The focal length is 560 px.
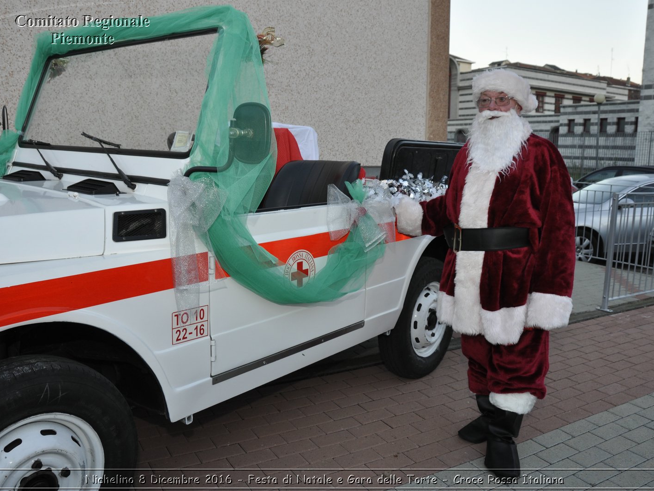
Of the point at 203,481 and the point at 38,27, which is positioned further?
the point at 38,27

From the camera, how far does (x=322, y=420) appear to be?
3.45 meters

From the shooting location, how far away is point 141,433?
3.25 m

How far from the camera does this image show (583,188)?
359 inches

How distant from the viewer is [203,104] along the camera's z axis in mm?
2573

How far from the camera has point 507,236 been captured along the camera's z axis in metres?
2.79

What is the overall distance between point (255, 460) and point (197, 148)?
5.44 feet

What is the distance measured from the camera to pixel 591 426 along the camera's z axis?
3.51 m

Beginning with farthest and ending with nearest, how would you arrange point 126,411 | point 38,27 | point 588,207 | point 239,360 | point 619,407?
point 588,207 > point 38,27 > point 619,407 > point 239,360 > point 126,411

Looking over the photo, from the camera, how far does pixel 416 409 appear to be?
3.65 m

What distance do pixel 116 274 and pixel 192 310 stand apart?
0.37 m

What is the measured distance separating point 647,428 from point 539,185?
187 centimetres

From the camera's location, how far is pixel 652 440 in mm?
3350

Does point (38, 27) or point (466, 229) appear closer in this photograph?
point (466, 229)

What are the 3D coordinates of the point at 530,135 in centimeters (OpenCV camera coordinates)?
(104, -56, 287)

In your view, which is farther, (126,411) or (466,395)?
(466,395)

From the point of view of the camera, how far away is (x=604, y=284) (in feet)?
19.7

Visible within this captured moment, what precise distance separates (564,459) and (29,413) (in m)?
2.69

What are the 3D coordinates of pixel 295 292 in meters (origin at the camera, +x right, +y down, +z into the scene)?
(-0.15, 0.23, 2.70)

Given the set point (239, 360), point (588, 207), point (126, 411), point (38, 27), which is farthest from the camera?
point (588, 207)

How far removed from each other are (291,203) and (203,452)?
151cm

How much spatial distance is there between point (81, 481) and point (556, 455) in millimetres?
2457

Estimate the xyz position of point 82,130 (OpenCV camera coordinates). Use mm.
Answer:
(-1345, -629, 3078)
